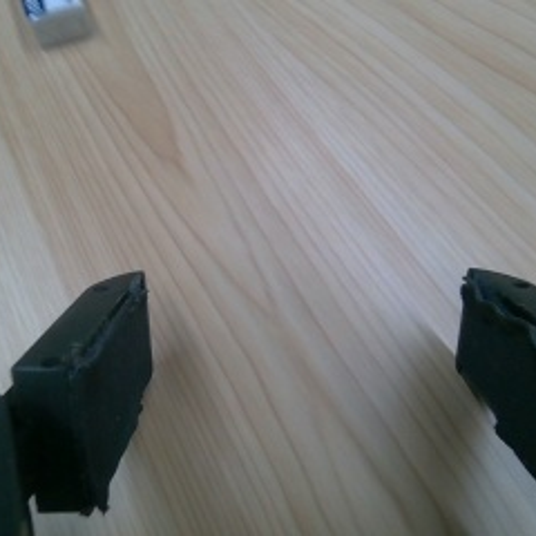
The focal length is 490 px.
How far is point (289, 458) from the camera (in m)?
0.095
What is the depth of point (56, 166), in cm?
13.1
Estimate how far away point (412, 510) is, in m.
0.091
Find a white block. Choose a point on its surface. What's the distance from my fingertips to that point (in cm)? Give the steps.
Where the fingertips would meet: at (303, 305), depth ≈ 11.2 cm
White block: at (54, 21), depth ≈ 15.9 cm
Ahead = object depth - fingertip depth = 15.9 - 11.2 = 4.7 cm
Right of the fingertips ≈ -7.8 cm
Down from the fingertips ≈ -9.0 cm
Straight-line distance = √(ahead² + right² + down²) = √(4.7² + (-7.8)² + (-9.0)²) = 12.8 cm
